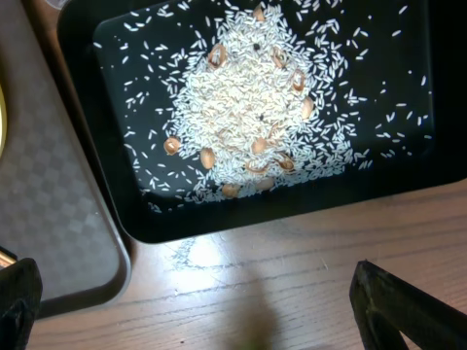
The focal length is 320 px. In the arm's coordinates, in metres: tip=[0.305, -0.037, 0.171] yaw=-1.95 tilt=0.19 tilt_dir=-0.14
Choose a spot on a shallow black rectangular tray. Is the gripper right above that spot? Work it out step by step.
Shallow black rectangular tray: pixel (454, 154)
Going straight down, the gripper lands at: (202, 164)
Gap right in the picture ≈ 0.192 m
Gap up in the picture ≈ 0.014 m
Picture right, in the arm's axes = (cos(yaw), sin(yaw)) = (cos(-1.95), sin(-1.95)) = (-0.370, -0.929)
Picture up, in the arm's axes = (-sin(yaw), cos(yaw)) = (0.929, -0.370)
Move = gap right × picture right + gap up × picture up = 0.192 × (-0.370, -0.929) + 0.014 × (0.929, -0.370) = (-0.058, -0.184) m
Goal = tip + move = (0.305, -0.037) + (-0.058, -0.184) = (0.247, -0.221) m
Length of the move = √((-0.058)² + (-0.184)²) = 0.193 m
Lined up (within 0.02 m)? 0.193 ≥ 0.02, so no
